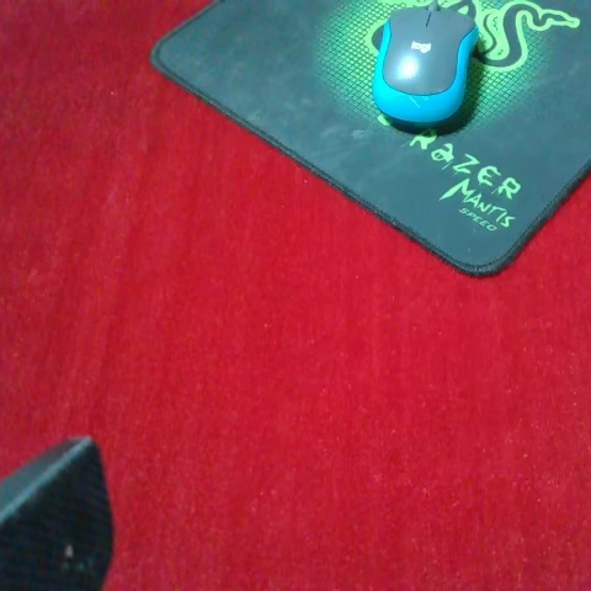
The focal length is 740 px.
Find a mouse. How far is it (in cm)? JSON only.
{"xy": [422, 68], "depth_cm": 42.5}
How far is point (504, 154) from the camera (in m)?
0.43
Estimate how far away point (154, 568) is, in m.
0.10
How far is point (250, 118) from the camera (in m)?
0.45
